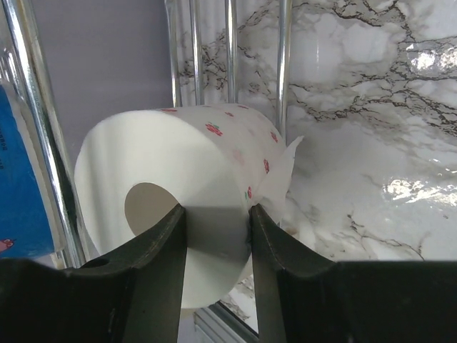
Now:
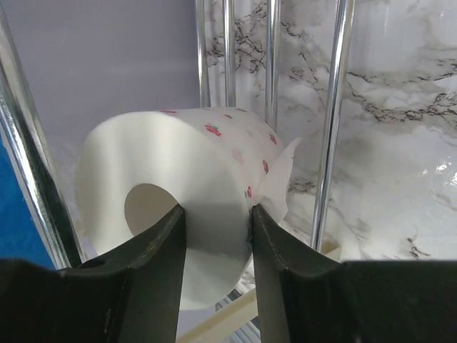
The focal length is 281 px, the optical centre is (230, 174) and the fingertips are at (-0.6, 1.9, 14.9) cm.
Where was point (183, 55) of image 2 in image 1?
[158, 76]
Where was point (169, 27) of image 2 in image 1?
[145, 53]
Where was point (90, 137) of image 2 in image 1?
[91, 134]
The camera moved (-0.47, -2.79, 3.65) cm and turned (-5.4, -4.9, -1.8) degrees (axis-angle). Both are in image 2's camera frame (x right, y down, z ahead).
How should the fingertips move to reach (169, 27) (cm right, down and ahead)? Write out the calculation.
In image 1: (145, 53)
Lens distortion: small
Without the rotation = (145, 53) rotated by (5.4, 4.9, 1.8) degrees = (172, 21)
Shift in y = 21 - 27 = -6 px, too small to triangulate
Depth by eye ≈ 31.6 cm
Right of the camera ≈ -6.9 cm
Down from the camera ≈ -16.8 cm
Offset = (right, down, depth) - fingertips = (-6.9, -16.8, 31.6) - (-0.6, 1.9, 14.9) = (-6.3, -18.7, 16.7) cm
Is that point where the fingertips would close? no
